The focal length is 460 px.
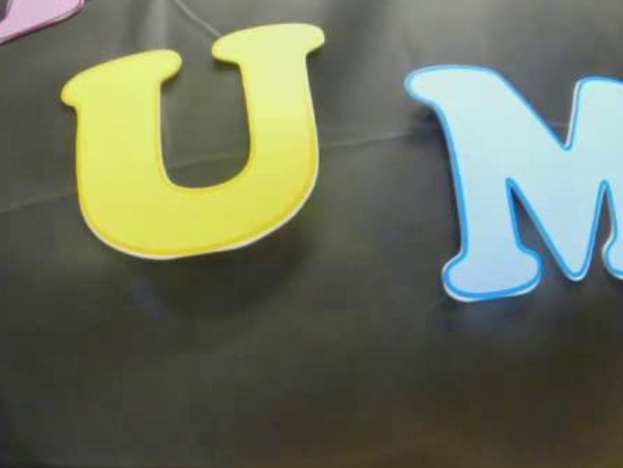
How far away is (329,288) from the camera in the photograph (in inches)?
19.59

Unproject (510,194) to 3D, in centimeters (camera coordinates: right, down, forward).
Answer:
(23.4, -6.3, 50.1)

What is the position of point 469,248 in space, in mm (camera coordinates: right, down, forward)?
(179, 12, 491)

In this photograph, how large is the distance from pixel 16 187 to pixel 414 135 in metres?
0.53

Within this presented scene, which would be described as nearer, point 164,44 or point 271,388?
point 271,388

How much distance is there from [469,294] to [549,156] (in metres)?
0.23

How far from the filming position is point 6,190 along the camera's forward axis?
52.8 cm

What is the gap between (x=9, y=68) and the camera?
56.9 centimetres

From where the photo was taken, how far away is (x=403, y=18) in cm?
55.4

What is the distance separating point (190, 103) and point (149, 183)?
12.8 centimetres

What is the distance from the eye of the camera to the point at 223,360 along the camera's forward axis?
488 mm

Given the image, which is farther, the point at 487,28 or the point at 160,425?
the point at 487,28

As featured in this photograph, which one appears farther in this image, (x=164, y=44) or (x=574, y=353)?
(x=164, y=44)

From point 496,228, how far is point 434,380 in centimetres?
21.5

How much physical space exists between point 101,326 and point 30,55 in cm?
51.7

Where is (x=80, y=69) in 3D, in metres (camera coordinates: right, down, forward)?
(-0.325, -0.293, 0.557)

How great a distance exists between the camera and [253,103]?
530 mm

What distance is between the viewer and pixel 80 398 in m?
0.48

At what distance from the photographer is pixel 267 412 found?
0.48m

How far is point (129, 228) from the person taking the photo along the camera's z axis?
50.7 centimetres

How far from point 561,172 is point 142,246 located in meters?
0.52
